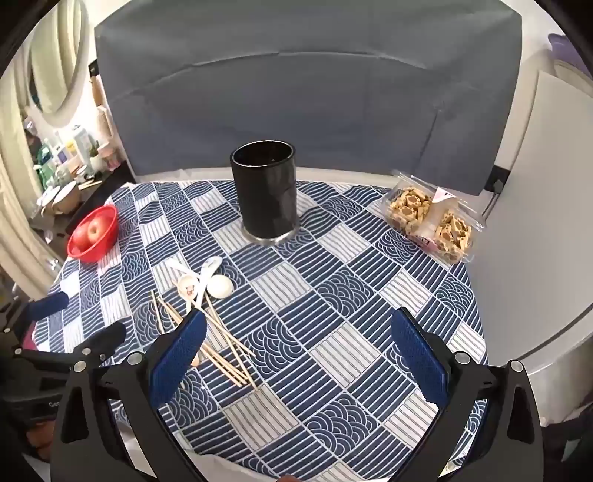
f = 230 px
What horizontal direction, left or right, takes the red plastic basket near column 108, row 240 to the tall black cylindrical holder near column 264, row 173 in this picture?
Right
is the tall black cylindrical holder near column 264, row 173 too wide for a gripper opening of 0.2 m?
No
